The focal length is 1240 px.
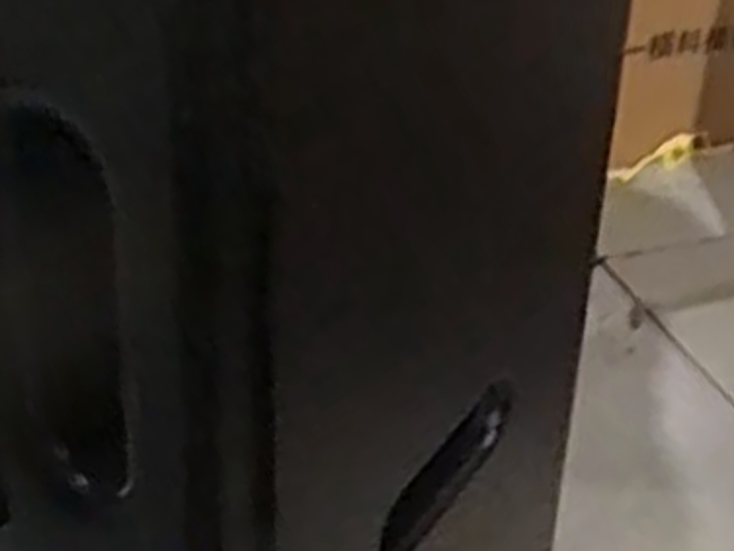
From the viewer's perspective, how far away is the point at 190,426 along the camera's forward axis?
334 millimetres

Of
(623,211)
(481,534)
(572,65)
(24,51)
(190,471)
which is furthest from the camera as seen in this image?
(623,211)

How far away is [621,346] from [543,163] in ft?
2.080

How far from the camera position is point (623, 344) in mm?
1087

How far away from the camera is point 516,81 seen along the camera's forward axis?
42.7 centimetres

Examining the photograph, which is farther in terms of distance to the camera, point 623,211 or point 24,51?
point 623,211

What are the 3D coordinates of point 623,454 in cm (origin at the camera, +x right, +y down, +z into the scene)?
(19.4, 13.5, 99.1)

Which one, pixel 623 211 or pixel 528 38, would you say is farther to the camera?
pixel 623 211

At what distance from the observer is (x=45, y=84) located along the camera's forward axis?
30.0 centimetres

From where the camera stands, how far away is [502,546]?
22.36 inches

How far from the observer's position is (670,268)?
47.89 inches

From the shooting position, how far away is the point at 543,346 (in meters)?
0.534

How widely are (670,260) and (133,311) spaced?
0.970 metres

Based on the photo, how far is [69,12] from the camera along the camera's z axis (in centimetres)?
28.0

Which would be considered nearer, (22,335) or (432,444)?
(22,335)

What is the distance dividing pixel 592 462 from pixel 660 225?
1.256 ft

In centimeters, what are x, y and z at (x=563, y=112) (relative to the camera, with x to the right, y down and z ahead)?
(7.2, -6.1, 46.8)

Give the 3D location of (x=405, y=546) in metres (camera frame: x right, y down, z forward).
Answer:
(0.013, 0.097, 0.463)

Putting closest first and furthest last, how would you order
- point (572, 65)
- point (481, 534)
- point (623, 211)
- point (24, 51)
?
point (24, 51) < point (572, 65) < point (481, 534) < point (623, 211)

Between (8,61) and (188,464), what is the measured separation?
11.9cm

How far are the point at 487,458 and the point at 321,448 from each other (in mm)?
148

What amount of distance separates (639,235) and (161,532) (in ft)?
3.122

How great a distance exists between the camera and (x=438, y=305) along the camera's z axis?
442 millimetres
